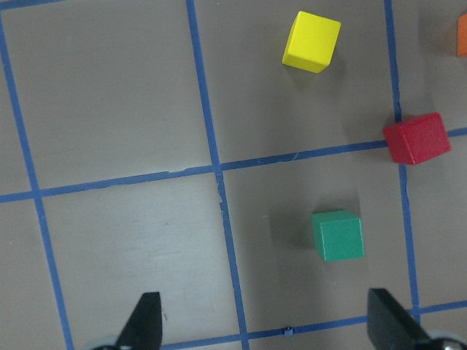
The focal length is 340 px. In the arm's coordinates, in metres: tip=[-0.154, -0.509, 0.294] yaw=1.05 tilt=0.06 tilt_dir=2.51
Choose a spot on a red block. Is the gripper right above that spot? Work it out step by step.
Red block: at (416, 140)
Spot straight below the gripper: (245, 207)
Error right in the picture ≈ 0.197 m
Error up in the picture ≈ 0.082 m
Picture right, in the arm's axes = (cos(yaw), sin(yaw)) = (cos(1.05), sin(1.05)) = (0.498, 0.867)
Picture up, in the arm's axes = (-sin(yaw), cos(yaw)) = (-0.867, 0.498)
Move = error right · picture right + error up · picture up = 0.197 · (0.498, 0.867) + 0.082 · (-0.867, 0.498) = (0.027, 0.212) m
Goal = tip + move = (-0.154, -0.509) + (0.027, 0.212) = (-0.127, -0.297) m
Length of the move = √(0.027² + 0.212²) = 0.214 m
Lined up (within 0.02 m)? 0.214 ≥ 0.02, so no
